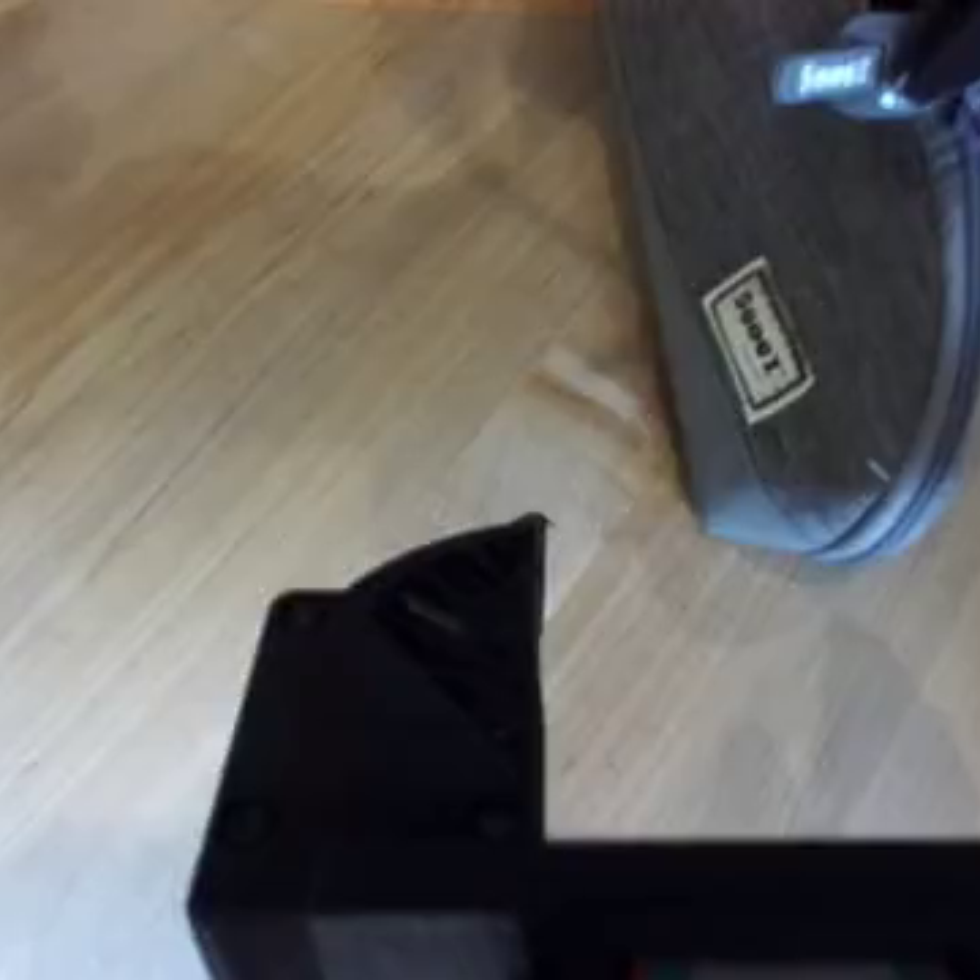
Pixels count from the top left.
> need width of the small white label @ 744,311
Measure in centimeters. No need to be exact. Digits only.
2
